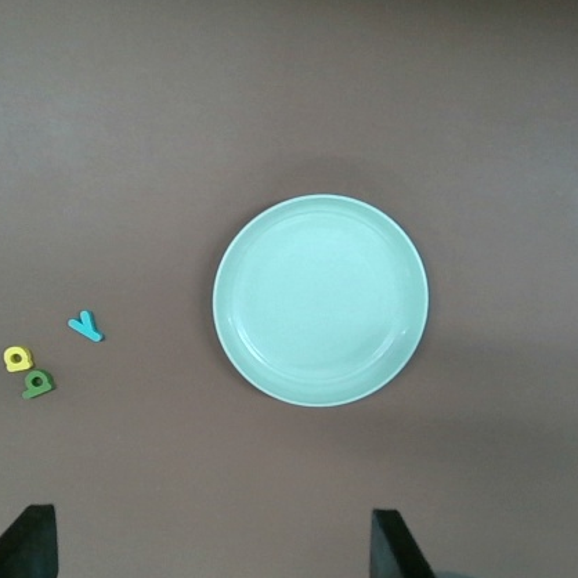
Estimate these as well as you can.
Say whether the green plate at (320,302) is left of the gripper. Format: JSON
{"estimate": false}
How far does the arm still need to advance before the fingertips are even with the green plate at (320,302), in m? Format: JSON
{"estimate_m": 0.357}
